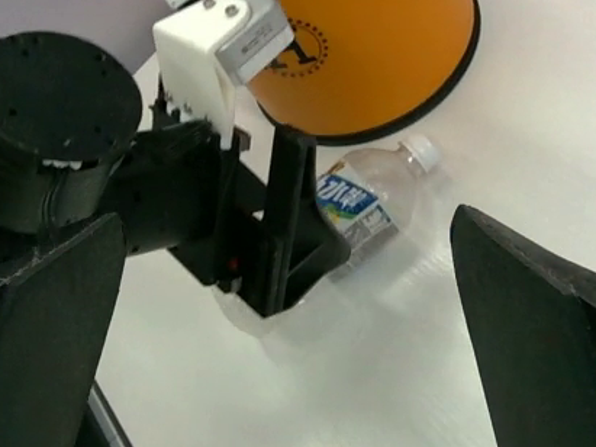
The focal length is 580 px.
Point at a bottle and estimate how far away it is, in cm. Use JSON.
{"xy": [367, 195], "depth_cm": 40.2}
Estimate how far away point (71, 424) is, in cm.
11.6
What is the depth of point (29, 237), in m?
0.226
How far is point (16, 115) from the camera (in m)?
0.186
